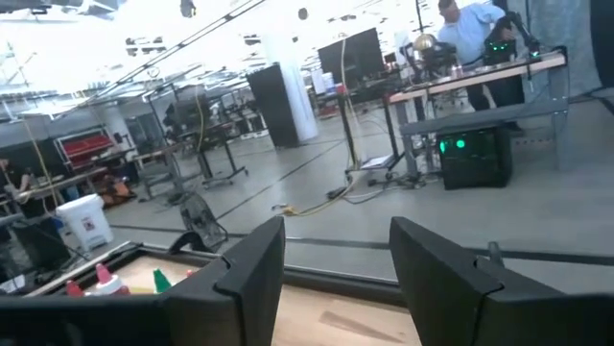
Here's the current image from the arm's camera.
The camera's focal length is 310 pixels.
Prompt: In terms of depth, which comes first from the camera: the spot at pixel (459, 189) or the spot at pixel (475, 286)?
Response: the spot at pixel (475, 286)

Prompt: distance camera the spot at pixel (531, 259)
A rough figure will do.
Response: about 156 cm

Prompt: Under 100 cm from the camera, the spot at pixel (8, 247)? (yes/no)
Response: no

